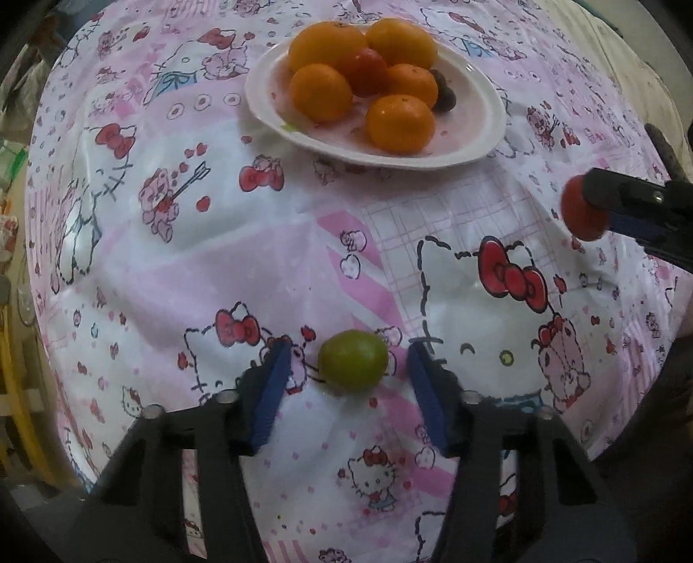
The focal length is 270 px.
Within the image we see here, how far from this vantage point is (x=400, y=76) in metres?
0.142

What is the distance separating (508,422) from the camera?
61 mm

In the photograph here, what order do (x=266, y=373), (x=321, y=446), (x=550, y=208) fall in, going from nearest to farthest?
(x=266, y=373) → (x=321, y=446) → (x=550, y=208)

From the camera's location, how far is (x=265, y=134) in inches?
5.80

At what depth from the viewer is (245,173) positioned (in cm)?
13.8

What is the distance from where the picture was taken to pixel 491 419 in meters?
0.062

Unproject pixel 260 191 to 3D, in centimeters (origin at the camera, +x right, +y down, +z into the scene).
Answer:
(-4.9, -4.9, 13.8)

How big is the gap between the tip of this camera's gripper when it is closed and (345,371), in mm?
18

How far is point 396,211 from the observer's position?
0.148m

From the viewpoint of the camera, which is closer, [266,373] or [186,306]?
[266,373]

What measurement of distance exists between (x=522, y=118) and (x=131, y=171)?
327 millimetres

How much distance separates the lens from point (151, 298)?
113mm

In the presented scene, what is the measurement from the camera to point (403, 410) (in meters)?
0.120

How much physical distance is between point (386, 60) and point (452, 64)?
7.3cm

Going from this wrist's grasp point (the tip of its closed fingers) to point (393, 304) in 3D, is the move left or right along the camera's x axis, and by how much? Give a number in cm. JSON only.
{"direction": "right", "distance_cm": 2.4}

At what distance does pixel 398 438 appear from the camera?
0.113 m

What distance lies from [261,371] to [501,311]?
0.131 metres

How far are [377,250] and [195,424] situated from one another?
0.118 metres

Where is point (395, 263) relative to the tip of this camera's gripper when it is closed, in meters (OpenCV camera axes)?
(0.026, -0.043, 0.013)

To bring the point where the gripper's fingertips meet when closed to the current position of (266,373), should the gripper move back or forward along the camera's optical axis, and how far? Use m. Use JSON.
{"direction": "back", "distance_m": 0.041}

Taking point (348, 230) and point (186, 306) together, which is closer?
point (186, 306)

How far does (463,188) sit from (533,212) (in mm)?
54

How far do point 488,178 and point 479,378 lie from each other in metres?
0.127

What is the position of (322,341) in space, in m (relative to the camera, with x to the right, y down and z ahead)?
(-0.013, 0.032, 0.130)

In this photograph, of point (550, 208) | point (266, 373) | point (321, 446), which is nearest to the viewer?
point (266, 373)

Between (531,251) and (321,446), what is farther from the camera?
(531,251)

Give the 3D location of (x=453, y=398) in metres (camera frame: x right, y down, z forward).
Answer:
(0.035, 0.039, 0.076)
